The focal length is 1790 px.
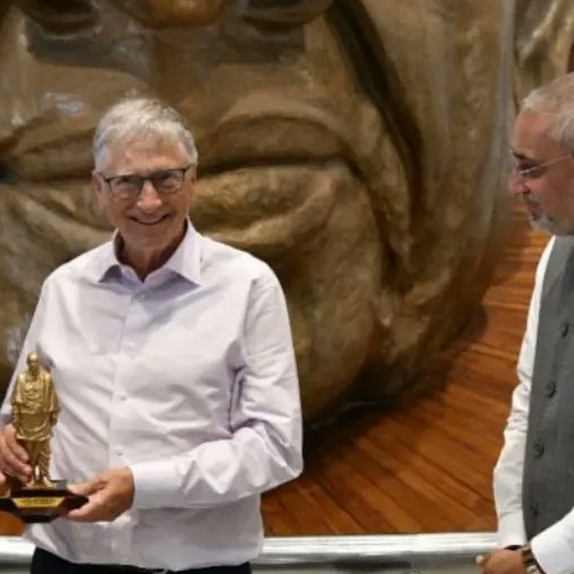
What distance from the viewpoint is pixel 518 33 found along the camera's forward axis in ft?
11.9

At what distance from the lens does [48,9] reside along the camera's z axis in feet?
9.50

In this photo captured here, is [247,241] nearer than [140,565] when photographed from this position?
No

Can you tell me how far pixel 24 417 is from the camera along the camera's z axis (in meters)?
1.54

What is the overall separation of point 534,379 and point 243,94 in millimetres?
1317

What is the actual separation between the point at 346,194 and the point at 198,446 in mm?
1482

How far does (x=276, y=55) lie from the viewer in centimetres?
297

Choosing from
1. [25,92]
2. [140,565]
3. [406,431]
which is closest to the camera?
[140,565]

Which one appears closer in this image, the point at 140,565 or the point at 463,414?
the point at 140,565

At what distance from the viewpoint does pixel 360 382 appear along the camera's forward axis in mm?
3398

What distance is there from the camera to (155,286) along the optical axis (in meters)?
1.70

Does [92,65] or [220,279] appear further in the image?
[92,65]

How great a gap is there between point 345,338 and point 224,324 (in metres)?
1.48

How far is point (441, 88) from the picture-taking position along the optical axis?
3113mm

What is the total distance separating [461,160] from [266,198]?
40cm

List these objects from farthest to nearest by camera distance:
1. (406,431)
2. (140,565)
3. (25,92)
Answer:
(406,431) > (25,92) > (140,565)

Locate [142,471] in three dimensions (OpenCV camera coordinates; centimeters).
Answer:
(-13, 16, 158)

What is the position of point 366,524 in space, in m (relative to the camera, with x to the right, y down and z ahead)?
(0.14, 0.41, 3.10)

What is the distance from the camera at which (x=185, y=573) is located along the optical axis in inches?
65.7

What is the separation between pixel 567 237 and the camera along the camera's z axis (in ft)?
5.67

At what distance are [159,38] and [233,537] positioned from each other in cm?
137

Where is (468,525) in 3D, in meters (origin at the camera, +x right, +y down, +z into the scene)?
(0.32, 0.42, 3.12)

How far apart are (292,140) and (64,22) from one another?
0.42 meters
